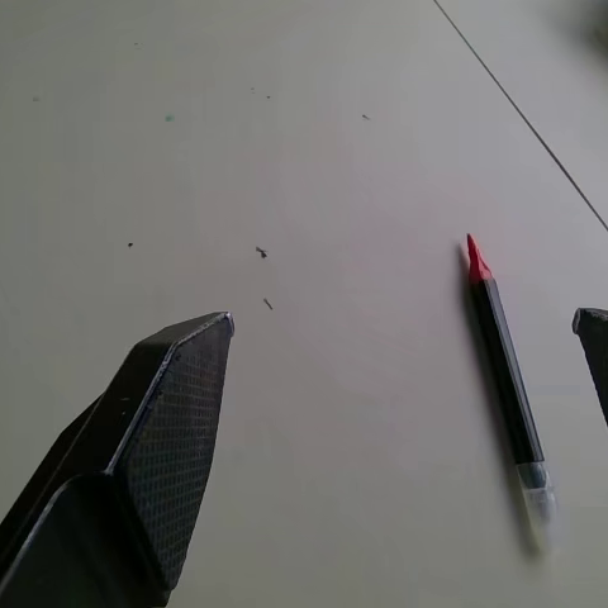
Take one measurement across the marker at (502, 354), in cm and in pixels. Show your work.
Real size ≈ 13.1 cm
Opposite edges: (472, 237), (550, 541)
Size in the image = √((550 - 472)² + (541 - 237)²) = 314 px
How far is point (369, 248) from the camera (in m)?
0.234
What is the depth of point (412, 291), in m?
0.229
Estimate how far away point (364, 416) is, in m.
0.196
